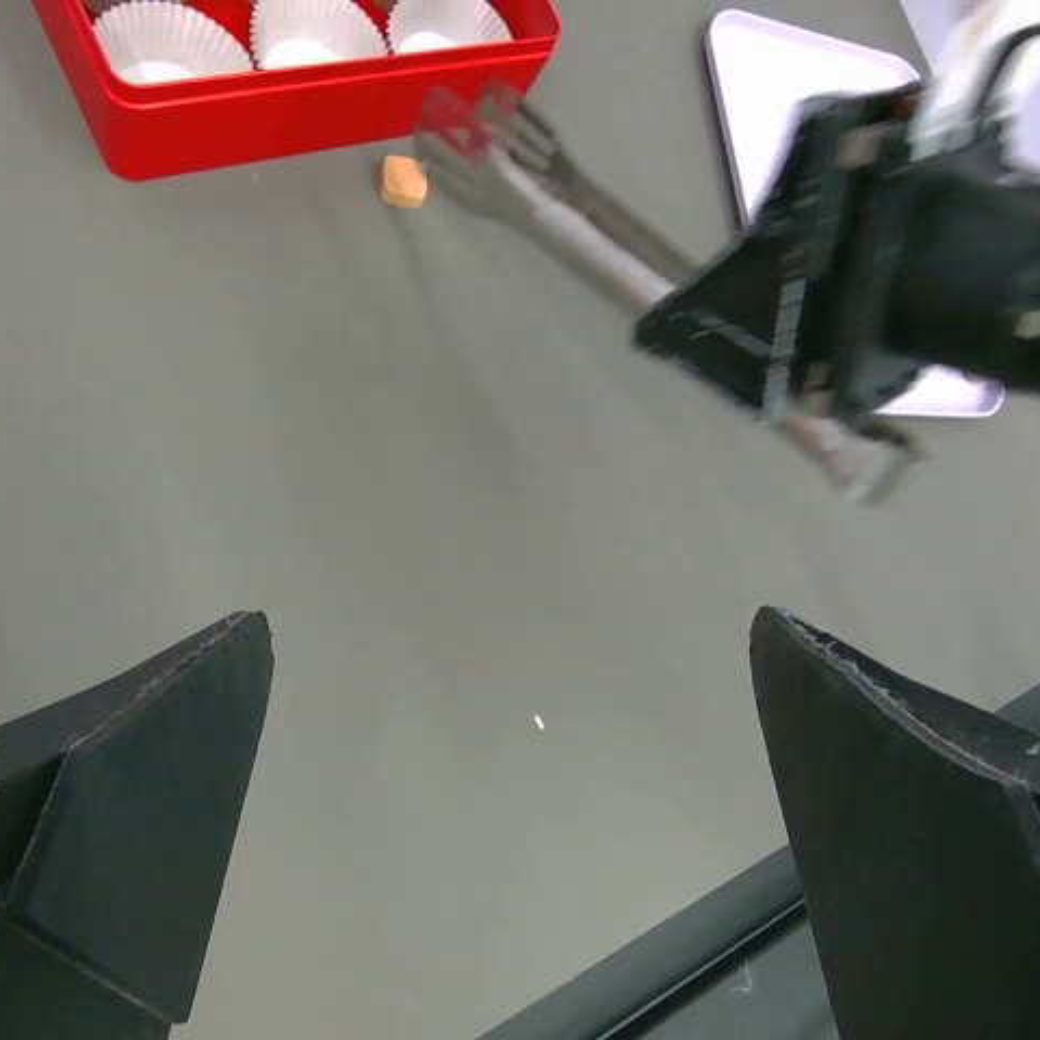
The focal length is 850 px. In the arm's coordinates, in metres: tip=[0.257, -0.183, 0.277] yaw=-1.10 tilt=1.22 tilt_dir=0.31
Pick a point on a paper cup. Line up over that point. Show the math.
Paper cup: at (297, 33)
Spot straight below the gripper: (275, 731)
Error right in the picture ≈ -0.024 m, ignoring height (the point only appears right of the landing spot because of the viewpoint)
Error up in the picture ≈ 0.362 m
Picture right, in the arm's axes = (cos(yaw), sin(yaw)) = (cos(-1.10), sin(-1.10)) = (0.454, -0.891)
Picture up, in the arm's axes = (-sin(yaw), cos(yaw)) = (0.891, 0.454)
Move = error right * picture right + error up * picture up = -0.024 * (0.454, -0.891) + 0.362 * (0.891, 0.454) = (0.312, 0.186) m
Goal = tip + move = (0.257, -0.183) + (0.312, 0.186) = (0.569, 0.003) m
Distance to move = sqrt(0.312^2 + 0.186^2) = 0.363 m
Lined up to begin with (within 0.02 m)? 0.363 >= 0.02, so no
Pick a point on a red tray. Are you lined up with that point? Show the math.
Red tray: at (196, 124)
Spot straight below the gripper: (275, 731)
Error right in the picture ≈ -0.067 m
Error up in the picture ≈ 0.269 m
Picture right, in the arm's axes = (cos(yaw), sin(yaw)) = (cos(-1.10), sin(-1.10)) = (0.454, -0.891)
Picture up, in the arm's axes = (-sin(yaw), cos(yaw)) = (0.891, 0.454)
Move = error right * picture right + error up * picture up = -0.067 * (0.454, -0.891) + 0.269 * (0.891, 0.454) = (0.209, 0.182) m
Goal = tip + move = (0.257, -0.183) + (0.209, 0.182) = (0.466, -0.001) m
Distance to move = sqrt(0.209^2 + 0.182^2) = 0.277 m
Lined up (within 0.02 m)? 0.277 >= 0.02, so no
